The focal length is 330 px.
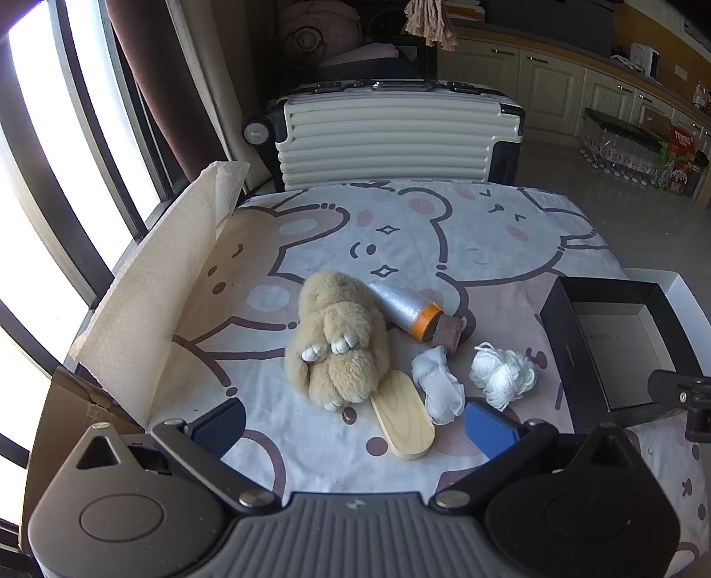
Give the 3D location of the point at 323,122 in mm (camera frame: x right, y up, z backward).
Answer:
(-57, 365, -520)

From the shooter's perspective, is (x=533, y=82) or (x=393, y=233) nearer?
(x=393, y=233)

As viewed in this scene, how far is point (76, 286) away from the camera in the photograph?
0.358 meters

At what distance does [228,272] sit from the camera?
49.9cm

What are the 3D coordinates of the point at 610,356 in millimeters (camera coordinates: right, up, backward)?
(338, -43, -340)

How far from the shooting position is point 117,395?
30.2cm

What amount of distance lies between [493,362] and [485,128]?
0.470 meters

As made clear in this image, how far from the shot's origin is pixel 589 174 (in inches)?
41.42

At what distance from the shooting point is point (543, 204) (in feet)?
1.832

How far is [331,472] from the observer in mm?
299

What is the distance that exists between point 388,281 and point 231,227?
357mm

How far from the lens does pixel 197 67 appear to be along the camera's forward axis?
14.53 inches

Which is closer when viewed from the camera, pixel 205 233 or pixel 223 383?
pixel 223 383

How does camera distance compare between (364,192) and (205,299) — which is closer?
(205,299)

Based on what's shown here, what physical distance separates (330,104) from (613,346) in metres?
0.592

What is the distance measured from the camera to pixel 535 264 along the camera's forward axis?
453mm

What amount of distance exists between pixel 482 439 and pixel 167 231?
1.424 ft
